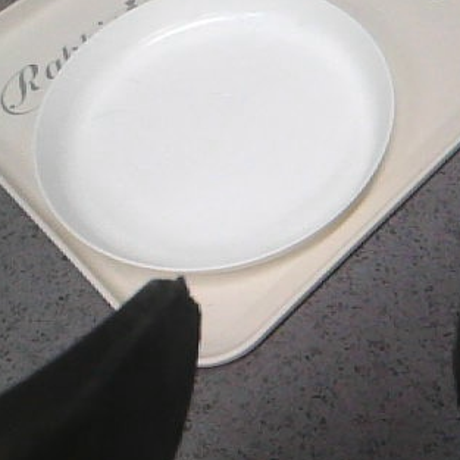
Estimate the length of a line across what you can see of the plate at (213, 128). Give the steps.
Physical span: about 18.0 cm
Opposite edges: (35, 142), (392, 112)
Span in pixels = sqrt((392 - 35)^2 + (142 - 112)^2) = 358 px
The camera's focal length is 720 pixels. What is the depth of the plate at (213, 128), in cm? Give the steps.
Depth = focal length * physical span / span in pixels = 720 * 18.0 / 358 = 36.2 cm
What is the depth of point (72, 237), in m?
0.35
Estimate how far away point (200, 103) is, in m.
0.39
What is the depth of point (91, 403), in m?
0.08
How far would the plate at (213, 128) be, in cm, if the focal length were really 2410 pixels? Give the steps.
Depth = focal length * physical span / span in pixels = 2410 * 18.0 / 358 = 121.2 cm
